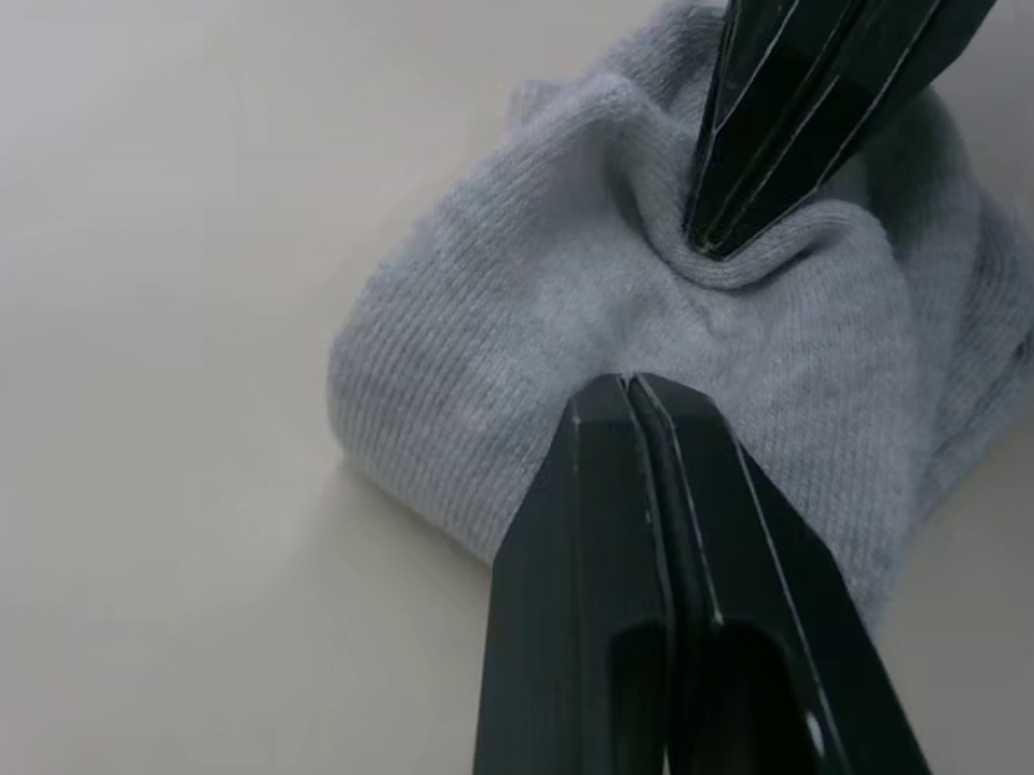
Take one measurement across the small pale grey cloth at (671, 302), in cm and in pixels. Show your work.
Actual size ≈ 8.4 cm
Edge pixels: (476, 168), (948, 492)
Size in the image = √((948 − 476)² + (492 − 168)²) = 573 px
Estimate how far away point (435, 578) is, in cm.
9.6
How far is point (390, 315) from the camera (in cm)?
8.8
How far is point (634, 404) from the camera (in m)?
0.077
